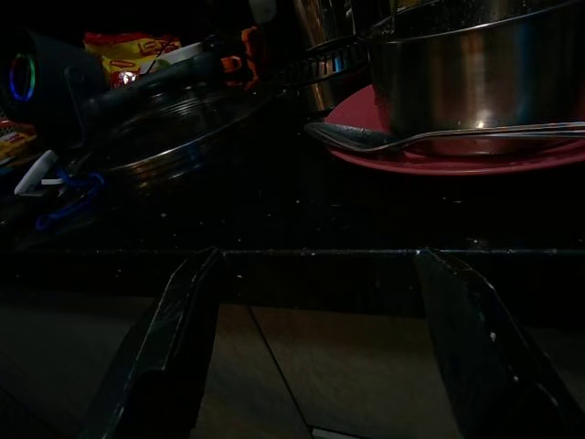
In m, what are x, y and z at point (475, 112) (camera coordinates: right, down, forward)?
(0.089, -0.052, 0.185)

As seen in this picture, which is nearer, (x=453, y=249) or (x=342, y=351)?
(x=453, y=249)

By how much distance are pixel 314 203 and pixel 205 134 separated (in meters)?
0.205

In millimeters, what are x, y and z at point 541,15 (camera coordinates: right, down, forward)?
(103, -84, 156)

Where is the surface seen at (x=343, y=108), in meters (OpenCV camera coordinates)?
(0.038, -0.086, 0.300)

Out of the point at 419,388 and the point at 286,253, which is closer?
the point at 286,253

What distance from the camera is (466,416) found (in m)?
0.076

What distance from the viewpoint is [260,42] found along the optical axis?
0.559 m

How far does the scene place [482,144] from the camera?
0.190m

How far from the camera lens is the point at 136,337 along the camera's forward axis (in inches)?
2.76

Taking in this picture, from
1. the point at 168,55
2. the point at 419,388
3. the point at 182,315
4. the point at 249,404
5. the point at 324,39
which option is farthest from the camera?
the point at 168,55

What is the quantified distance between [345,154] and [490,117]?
0.082 metres

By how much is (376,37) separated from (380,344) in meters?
0.197

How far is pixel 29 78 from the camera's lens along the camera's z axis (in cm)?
57.6

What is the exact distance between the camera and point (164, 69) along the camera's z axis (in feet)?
1.670

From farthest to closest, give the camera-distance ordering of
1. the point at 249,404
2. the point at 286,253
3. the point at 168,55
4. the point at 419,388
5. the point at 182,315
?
1. the point at 168,55
2. the point at 249,404
3. the point at 419,388
4. the point at 286,253
5. the point at 182,315

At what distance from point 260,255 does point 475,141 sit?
0.417ft

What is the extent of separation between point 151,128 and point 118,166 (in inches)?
4.45

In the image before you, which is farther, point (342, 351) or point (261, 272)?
point (342, 351)

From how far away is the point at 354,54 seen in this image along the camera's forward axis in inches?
15.37

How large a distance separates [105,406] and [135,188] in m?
0.324

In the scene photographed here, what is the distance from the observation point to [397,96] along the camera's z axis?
0.708 feet

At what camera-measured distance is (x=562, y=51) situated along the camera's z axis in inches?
6.50
